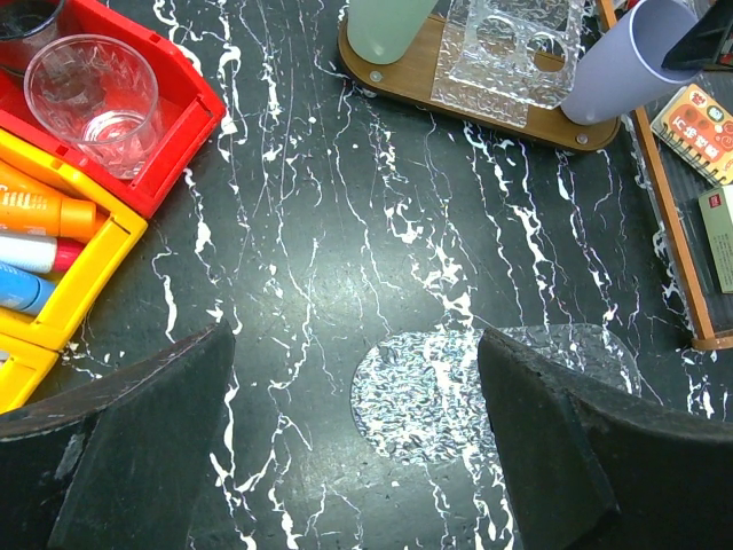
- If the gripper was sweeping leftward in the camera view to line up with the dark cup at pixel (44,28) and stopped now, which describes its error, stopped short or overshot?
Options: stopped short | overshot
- stopped short
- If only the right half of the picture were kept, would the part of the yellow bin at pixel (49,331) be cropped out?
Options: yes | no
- yes
